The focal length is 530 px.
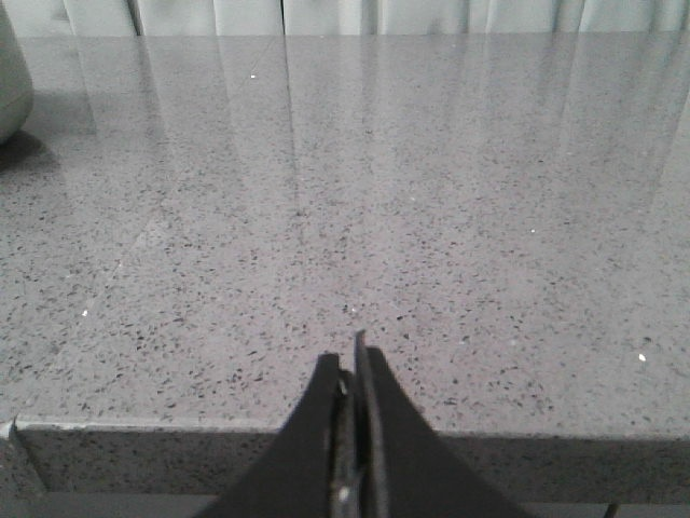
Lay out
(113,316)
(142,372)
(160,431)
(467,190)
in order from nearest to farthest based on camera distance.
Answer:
(160,431) → (142,372) → (113,316) → (467,190)

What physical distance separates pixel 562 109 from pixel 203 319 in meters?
0.357

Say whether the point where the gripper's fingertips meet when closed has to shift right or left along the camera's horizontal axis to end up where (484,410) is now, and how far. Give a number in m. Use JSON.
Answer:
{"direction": "right", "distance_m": 0.045}

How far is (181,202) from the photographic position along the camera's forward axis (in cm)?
31.3

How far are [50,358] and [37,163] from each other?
0.210m

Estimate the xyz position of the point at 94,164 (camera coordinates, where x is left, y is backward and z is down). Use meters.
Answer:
(0.167, -0.362, -0.056)

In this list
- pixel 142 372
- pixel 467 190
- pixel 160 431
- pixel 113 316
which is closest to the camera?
pixel 160 431

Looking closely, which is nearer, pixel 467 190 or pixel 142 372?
pixel 142 372

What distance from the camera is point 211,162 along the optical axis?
1.190ft

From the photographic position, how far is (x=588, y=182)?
1.072 feet

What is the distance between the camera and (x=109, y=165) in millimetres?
360

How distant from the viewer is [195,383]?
193mm

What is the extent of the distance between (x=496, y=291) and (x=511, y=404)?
64 mm

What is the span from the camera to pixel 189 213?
302 millimetres

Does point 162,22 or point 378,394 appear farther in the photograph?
point 162,22

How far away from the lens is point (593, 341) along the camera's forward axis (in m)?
0.209

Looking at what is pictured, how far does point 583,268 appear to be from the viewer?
9.86 inches

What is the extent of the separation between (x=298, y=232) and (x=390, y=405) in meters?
0.198

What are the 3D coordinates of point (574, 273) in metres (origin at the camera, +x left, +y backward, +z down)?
(-0.107, -0.247, 0.012)

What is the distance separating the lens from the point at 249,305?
0.754ft

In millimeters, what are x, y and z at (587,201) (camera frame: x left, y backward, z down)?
(-141, -306, -26)

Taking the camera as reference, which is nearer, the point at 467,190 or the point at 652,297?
the point at 652,297

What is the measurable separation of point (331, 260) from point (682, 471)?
159mm

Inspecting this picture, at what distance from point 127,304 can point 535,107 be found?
36.4 cm

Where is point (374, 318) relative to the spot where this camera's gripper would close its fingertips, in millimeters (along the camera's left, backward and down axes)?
(-11, -105, -2)

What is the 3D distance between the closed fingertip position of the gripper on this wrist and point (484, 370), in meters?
0.095

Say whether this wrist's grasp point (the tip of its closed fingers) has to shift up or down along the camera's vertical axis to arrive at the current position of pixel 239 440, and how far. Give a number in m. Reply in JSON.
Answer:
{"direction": "down", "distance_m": 0.033}
